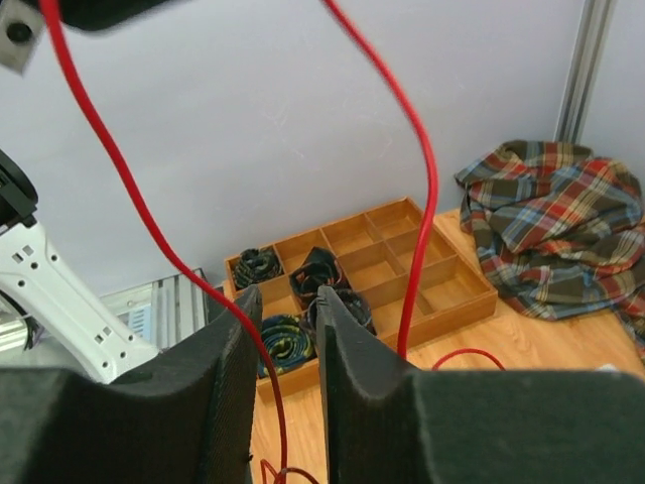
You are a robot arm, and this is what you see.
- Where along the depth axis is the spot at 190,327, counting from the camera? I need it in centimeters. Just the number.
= 69.4
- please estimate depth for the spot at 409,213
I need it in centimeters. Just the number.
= 77.7
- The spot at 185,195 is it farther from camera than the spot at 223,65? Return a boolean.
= true
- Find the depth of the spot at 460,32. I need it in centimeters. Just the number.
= 65.8
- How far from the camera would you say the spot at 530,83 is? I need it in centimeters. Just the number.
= 74.4
